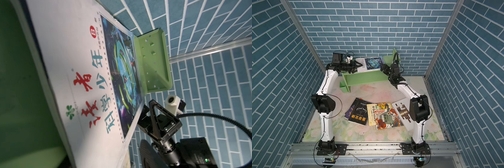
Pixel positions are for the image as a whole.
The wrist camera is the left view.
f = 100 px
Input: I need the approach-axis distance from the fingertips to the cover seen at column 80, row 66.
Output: ~3.0 cm
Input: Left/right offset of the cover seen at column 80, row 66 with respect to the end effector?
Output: left by 3.0 cm
